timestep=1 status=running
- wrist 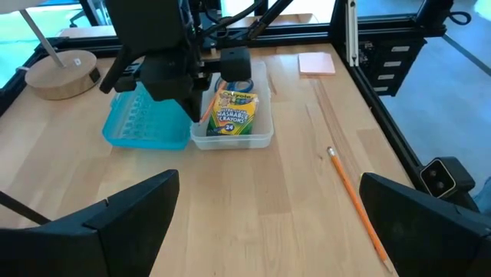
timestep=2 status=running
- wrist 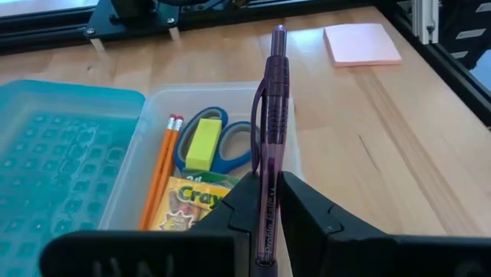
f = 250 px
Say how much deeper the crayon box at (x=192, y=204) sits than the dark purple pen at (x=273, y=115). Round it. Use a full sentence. With the dark purple pen at (x=273, y=115) set to zero depth, the crayon box at (x=192, y=204) sits at 0.06 m.
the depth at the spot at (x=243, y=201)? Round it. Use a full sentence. The camera is separated from the spot at (x=243, y=201) by 0.07 m.
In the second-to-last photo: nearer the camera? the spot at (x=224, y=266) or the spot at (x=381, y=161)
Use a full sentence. Comparing the spot at (x=224, y=266) and the spot at (x=381, y=161), the smaller distance from the camera belongs to the spot at (x=224, y=266).
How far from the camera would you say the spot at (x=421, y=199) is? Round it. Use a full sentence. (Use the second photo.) The image puts the spot at (x=421, y=199) at a depth of 0.19 m.
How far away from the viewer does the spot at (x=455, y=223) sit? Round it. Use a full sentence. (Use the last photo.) The spot at (x=455, y=223) is at a depth of 0.18 m.
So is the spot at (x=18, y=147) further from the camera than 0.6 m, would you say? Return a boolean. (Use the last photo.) False
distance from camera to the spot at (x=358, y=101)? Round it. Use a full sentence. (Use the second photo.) The distance from the camera to the spot at (x=358, y=101) is 0.26 m.
